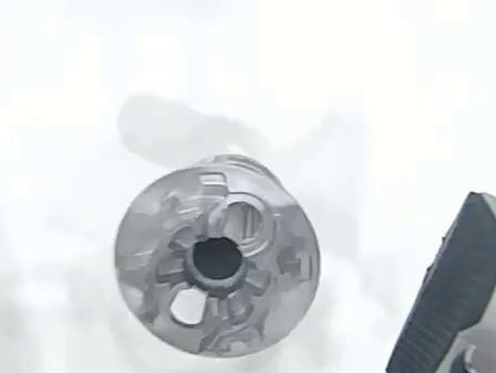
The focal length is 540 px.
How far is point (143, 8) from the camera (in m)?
0.188
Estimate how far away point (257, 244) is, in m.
0.150
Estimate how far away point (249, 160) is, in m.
0.196
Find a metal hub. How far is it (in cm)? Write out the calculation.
Location: (216, 270)
Edge pixels: (128, 305), (306, 216)
Apparent size = √((306 - 128)² + (305 - 216)²) = 199 px
True size ≈ 5.6 cm
Depth = focal length × true size / apparent size = 540 × 5.6 / 199 = 15.2 cm
